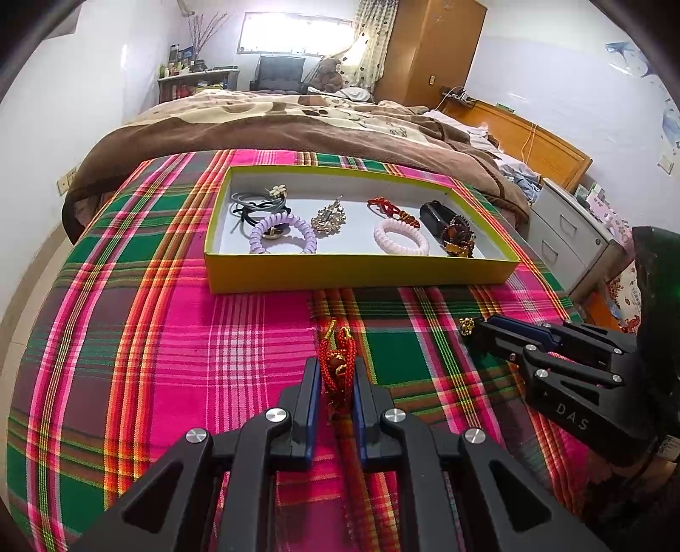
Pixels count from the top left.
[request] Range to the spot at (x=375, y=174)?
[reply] 11.0 inches
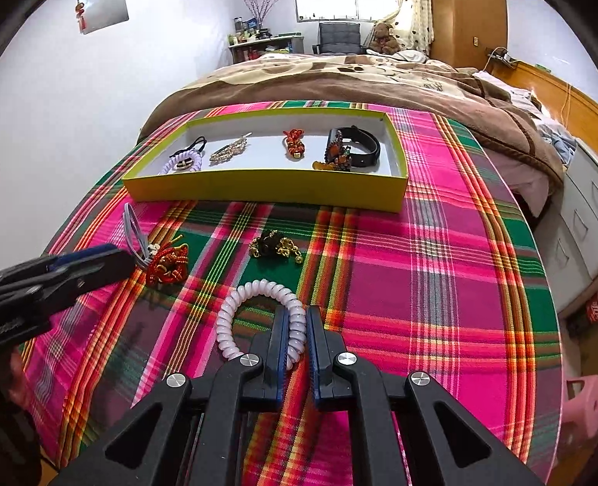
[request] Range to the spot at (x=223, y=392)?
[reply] 2.3 inches
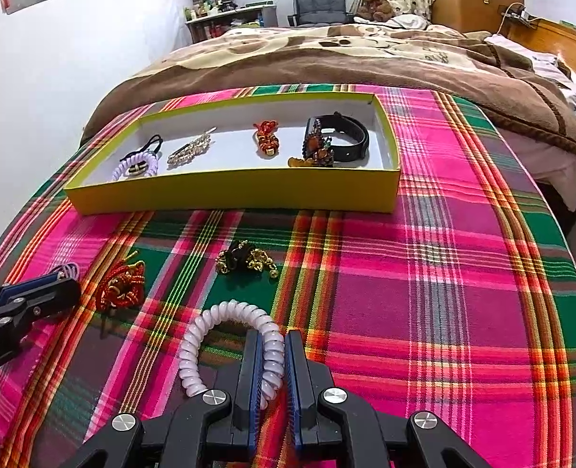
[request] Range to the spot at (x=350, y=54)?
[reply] 31.4 inches
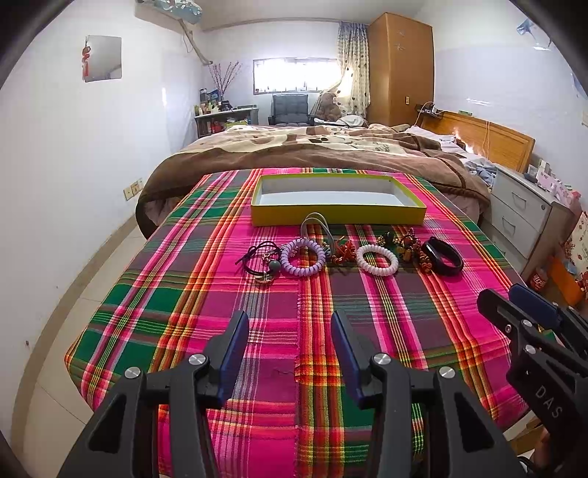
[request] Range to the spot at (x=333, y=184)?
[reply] 17.2 inches
